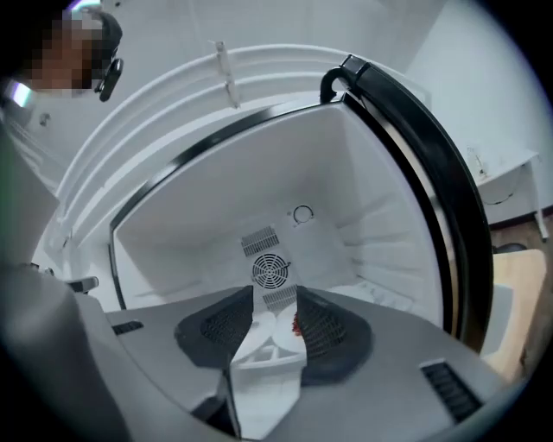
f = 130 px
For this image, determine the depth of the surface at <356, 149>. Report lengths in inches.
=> Roughly 4.5 inches.
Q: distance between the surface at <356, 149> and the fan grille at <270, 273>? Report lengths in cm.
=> Roughly 27.3 centimetres.
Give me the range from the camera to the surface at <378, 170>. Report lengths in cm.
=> Roughly 10.1 centimetres.
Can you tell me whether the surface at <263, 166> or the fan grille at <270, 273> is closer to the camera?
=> The surface at <263, 166>.
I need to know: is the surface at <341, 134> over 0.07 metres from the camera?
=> Yes.
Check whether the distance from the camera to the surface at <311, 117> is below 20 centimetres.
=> Yes.
